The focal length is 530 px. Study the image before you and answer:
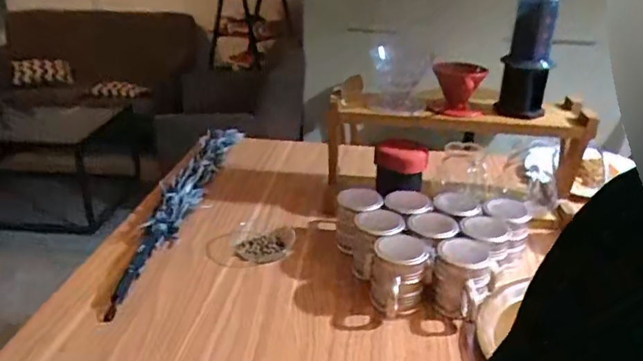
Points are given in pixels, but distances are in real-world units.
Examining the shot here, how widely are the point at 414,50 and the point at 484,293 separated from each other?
15.63 inches

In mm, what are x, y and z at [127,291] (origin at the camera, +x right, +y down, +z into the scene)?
(-276, 158, 755)

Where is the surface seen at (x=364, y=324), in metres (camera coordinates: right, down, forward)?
(0.056, 0.191, 0.704)

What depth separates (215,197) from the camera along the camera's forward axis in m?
1.006

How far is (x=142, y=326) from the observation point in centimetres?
69.4

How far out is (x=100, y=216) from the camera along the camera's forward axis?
2.681 m

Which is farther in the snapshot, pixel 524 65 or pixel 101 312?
pixel 524 65

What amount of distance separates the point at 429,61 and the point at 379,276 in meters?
0.382

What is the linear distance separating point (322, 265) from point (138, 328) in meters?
0.275

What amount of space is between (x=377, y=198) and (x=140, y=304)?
385 millimetres

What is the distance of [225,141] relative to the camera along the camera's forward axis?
3.887ft

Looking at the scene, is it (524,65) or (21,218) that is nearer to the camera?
(524,65)

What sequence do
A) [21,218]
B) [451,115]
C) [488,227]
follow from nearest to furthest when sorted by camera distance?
[488,227] → [451,115] → [21,218]

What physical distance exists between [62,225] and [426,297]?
2414 millimetres

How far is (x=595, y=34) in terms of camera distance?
862mm

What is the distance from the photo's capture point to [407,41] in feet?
2.788

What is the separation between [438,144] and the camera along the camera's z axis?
0.939 meters

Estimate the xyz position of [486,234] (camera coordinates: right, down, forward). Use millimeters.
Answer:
(235, 77, 758)

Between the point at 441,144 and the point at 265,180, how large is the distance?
363mm

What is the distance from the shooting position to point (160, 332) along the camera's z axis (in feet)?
2.253

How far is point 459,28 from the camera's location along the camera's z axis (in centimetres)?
93.9

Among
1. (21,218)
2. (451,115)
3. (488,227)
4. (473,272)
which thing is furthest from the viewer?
(21,218)

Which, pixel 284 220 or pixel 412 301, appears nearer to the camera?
pixel 412 301
